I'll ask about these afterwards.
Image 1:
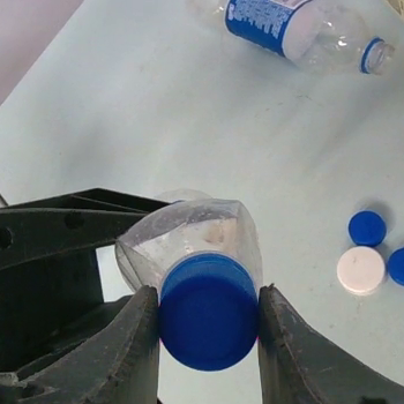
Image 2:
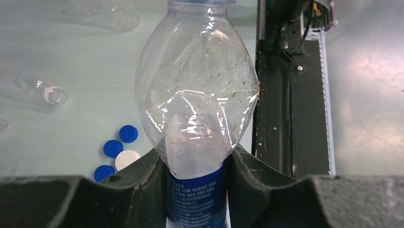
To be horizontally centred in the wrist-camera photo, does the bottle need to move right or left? right
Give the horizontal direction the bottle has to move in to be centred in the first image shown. left
